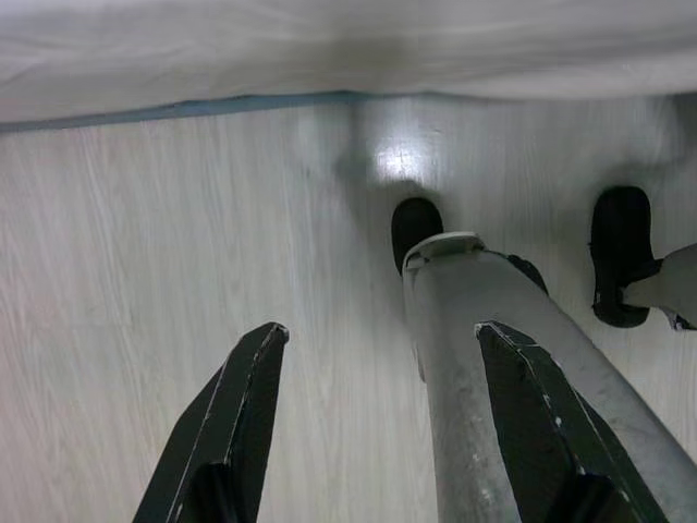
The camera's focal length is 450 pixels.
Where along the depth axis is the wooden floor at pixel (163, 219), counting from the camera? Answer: 611 millimetres.
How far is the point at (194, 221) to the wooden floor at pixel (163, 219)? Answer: 43 millimetres.
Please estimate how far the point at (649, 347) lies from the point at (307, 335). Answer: 484 millimetres.
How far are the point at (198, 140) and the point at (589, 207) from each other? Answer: 525 millimetres.
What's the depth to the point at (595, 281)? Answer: 596 millimetres.
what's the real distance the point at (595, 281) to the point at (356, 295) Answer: 324 millimetres.
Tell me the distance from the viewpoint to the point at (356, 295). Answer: 623 millimetres.
